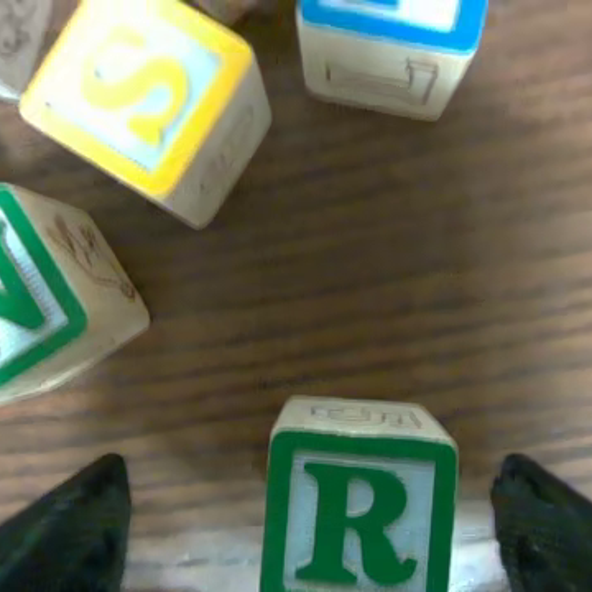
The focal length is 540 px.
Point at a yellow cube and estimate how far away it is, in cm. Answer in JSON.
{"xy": [145, 96], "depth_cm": 8.8}
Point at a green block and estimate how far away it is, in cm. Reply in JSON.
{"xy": [364, 453], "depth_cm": 8.5}
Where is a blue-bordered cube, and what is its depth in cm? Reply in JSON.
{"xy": [387, 48], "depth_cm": 8.9}
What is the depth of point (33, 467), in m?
0.12
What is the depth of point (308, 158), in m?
0.12
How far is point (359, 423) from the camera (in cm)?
9.2
